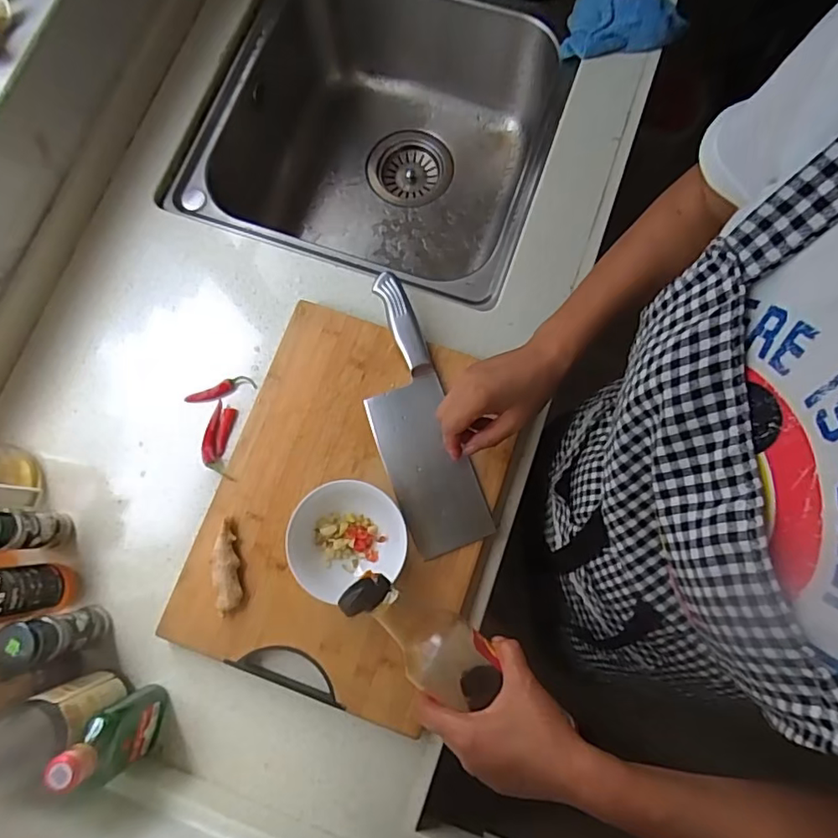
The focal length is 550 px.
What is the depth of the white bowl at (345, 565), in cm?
52.2
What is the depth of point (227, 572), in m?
0.525
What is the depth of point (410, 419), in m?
0.569
